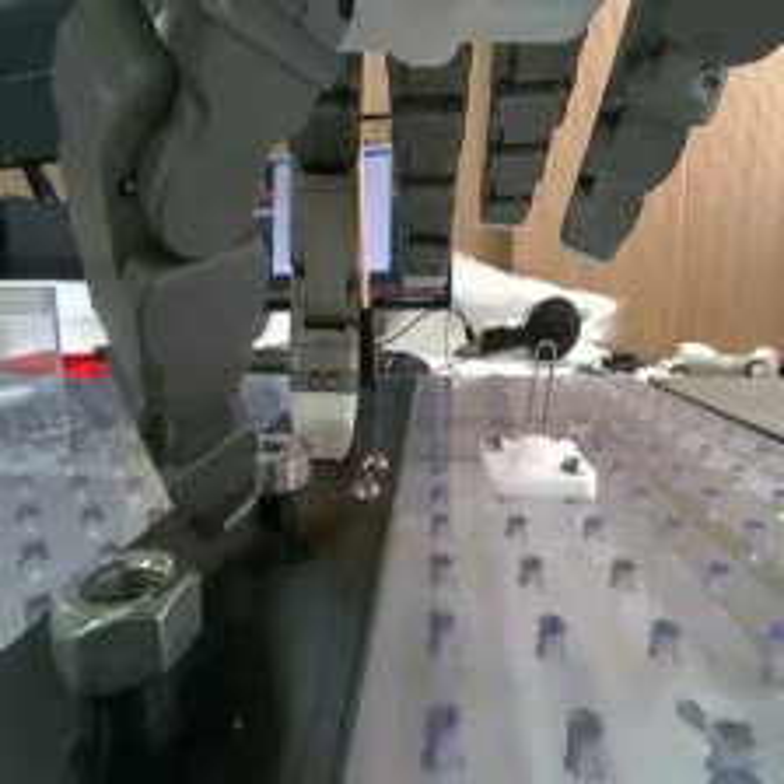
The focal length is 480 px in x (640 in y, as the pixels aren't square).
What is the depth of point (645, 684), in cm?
9.2
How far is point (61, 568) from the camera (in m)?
0.134
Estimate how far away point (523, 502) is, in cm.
16.7
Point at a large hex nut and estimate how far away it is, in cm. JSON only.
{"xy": [120, 624], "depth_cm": 6.5}
